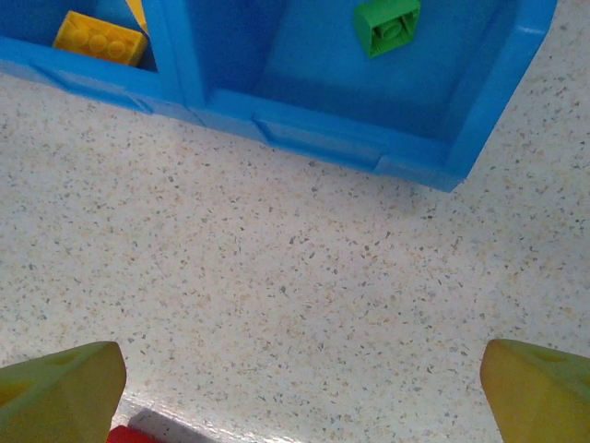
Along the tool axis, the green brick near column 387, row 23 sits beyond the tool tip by 18.5 centimeters.
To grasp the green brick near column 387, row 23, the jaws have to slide right.
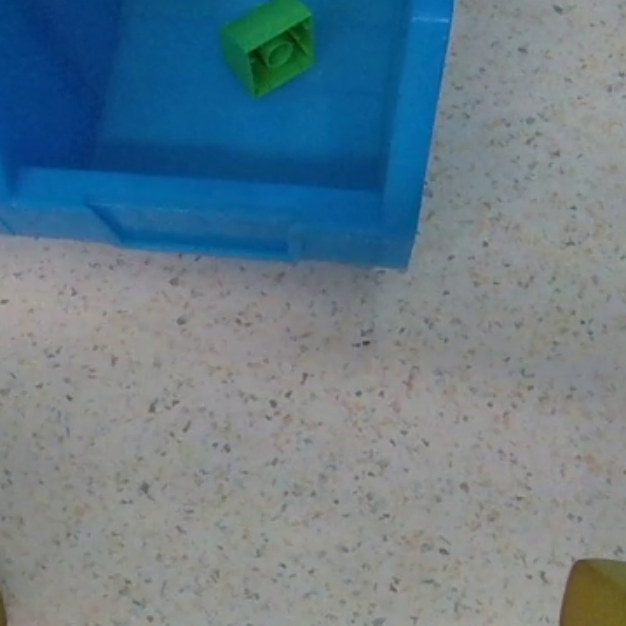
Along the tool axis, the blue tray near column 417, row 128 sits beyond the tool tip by 13.3 centimeters.
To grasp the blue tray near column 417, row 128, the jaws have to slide right.
